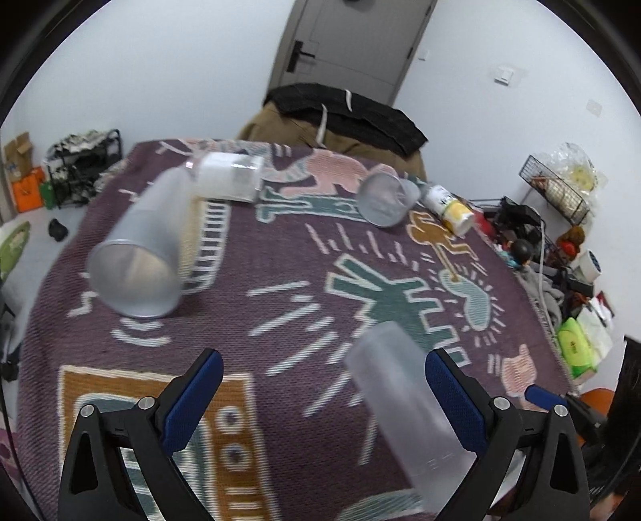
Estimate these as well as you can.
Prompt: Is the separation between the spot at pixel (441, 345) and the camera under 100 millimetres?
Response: Nope

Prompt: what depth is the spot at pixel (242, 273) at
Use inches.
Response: 9.8 inches

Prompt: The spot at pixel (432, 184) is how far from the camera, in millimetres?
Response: 481 millimetres

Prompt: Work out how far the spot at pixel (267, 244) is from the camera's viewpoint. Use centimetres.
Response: 28.8 centimetres

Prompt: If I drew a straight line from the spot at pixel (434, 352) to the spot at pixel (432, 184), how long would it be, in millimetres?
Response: 490 millimetres

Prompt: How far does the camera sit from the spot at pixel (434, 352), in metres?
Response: 0.102 metres

